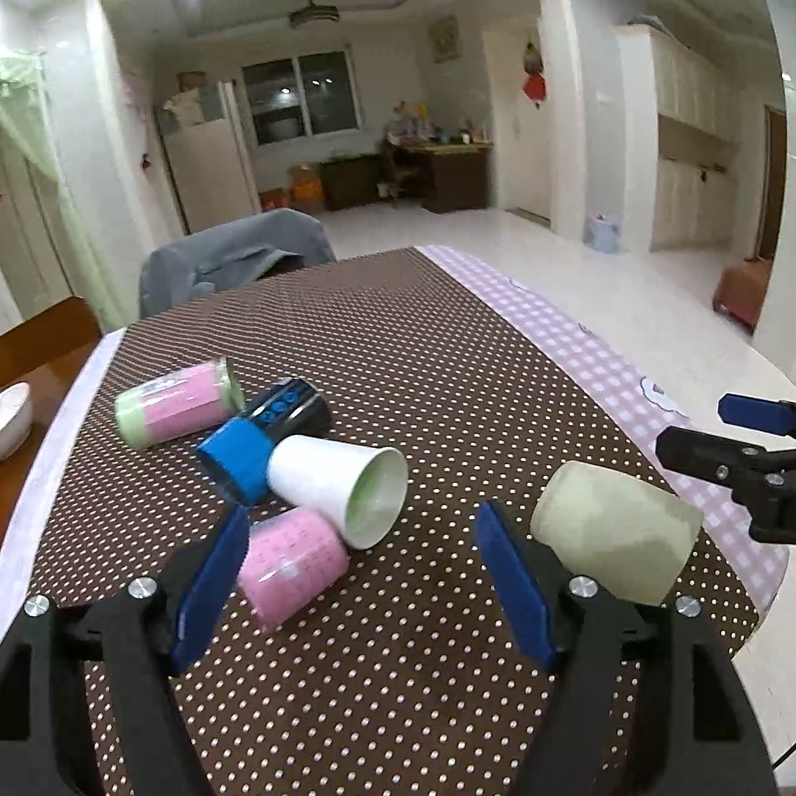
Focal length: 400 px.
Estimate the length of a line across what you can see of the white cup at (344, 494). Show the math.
True span ≈ 10.3 cm
Edge pixels: (269, 485), (403, 502)
Apparent span = sqrt((403 - 269)^2 + (502 - 485)^2) = 135 px
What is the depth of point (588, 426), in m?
0.32
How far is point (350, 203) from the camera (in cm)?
419.3
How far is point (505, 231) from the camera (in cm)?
293.4
